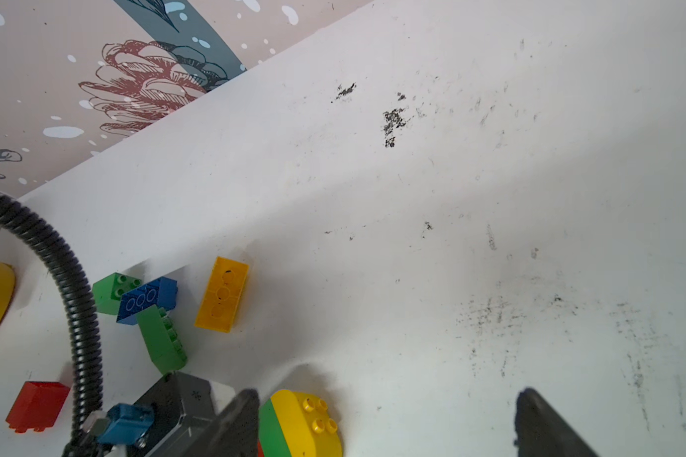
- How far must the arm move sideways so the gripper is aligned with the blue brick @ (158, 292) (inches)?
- Probably 10.0 in to the left.
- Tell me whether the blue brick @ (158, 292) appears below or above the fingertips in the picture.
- In the picture, the blue brick @ (158, 292) is above the fingertips.
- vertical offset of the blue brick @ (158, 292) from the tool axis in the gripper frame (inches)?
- It's 5.8 in down.
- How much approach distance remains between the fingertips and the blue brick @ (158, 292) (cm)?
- Looks like 23.1 cm.
